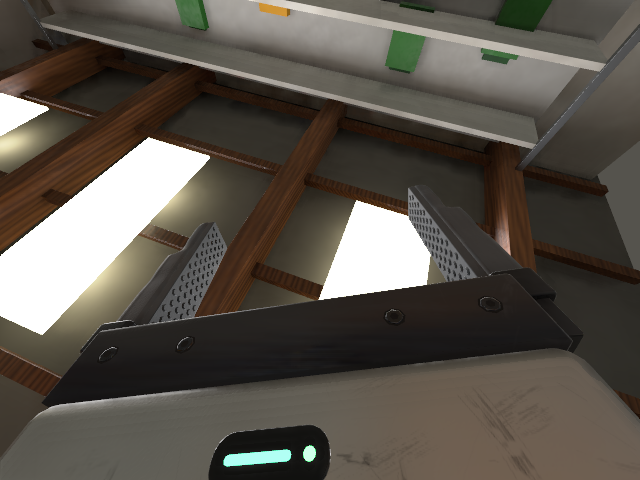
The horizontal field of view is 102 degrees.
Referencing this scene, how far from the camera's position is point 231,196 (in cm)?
263.1

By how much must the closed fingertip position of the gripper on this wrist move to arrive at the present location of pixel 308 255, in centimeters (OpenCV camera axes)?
(-9.7, 14.9, 214.9)

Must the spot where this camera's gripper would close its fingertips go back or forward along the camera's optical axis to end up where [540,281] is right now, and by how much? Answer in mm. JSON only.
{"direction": "back", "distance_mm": 80}

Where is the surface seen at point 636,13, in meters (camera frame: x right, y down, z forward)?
(2.529, -1.810, 2.073)

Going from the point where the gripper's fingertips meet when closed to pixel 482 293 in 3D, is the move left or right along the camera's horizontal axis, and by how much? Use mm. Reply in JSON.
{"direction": "right", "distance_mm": 42}

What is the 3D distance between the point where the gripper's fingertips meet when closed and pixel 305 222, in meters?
2.36

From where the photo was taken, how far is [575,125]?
277.4 cm

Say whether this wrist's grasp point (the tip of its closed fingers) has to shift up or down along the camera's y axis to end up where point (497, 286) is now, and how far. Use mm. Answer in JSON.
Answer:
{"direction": "down", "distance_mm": 23}

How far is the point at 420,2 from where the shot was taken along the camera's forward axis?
7.328 ft

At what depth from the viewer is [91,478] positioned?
43 millimetres

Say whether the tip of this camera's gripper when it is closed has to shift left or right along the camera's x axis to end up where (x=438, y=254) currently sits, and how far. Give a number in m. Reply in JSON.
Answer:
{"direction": "right", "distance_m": 0.056}

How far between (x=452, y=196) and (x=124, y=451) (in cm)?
319.5

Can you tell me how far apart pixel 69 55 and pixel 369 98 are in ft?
13.00

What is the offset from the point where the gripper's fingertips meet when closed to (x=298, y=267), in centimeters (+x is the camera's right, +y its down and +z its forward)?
(-18.0, 24.8, 207.6)

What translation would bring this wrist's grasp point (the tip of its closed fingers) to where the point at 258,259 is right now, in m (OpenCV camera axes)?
(-0.477, 0.165, 1.881)

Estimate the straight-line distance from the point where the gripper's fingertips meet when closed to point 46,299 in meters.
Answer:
2.36

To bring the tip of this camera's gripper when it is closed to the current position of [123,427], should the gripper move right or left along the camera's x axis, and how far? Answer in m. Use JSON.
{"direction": "left", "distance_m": 0.032}

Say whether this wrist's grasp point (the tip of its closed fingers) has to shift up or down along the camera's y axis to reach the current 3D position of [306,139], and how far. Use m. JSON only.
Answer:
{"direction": "up", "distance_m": 1.007}

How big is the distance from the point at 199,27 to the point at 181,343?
400.4 centimetres

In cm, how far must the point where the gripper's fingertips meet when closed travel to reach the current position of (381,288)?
180.3
